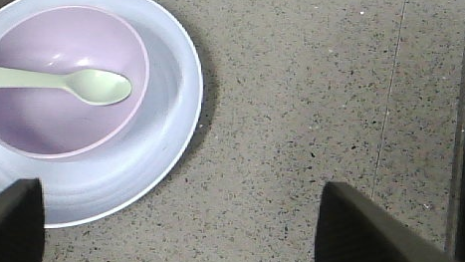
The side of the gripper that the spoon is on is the left.
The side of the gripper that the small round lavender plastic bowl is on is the left.
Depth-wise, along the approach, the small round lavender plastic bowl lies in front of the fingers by 10.5 inches.
